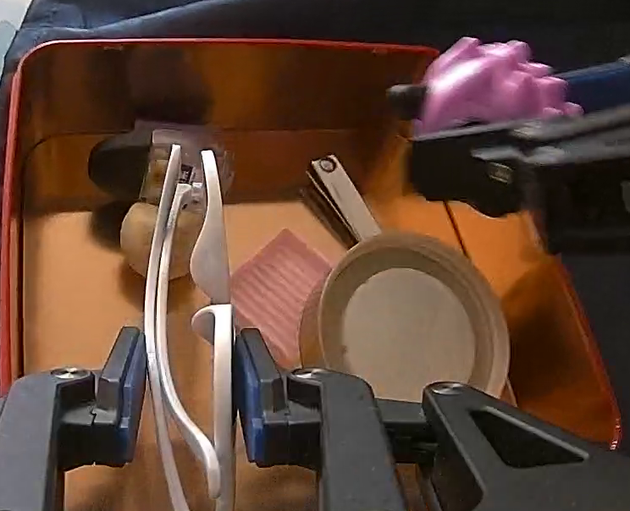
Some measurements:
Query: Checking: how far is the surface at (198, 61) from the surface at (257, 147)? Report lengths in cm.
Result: 5.4
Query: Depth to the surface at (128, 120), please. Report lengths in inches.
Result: 9.8
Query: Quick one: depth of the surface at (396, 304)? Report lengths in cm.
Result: 22.1
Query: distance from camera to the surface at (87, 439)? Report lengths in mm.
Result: 98
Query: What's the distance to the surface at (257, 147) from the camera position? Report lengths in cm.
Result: 27.8
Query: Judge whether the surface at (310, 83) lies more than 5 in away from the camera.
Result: yes
